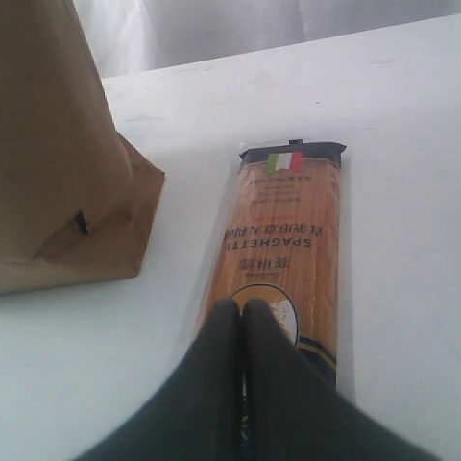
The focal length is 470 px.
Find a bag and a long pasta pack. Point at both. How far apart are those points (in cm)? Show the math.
Bag: at (41, 199), depth ≈ 33.2 cm
Long pasta pack: at (278, 250), depth ≈ 35.4 cm
Gap across the image ≈ 17.1 cm
Depth gap = 35.4 - 33.2 = 2.2 cm
Distance = √(gap across the image² + depth gap²) = √(17.1² + 2.2²) = 17.2 cm
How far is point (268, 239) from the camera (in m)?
0.37
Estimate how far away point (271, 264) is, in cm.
34.3
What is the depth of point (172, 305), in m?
0.36
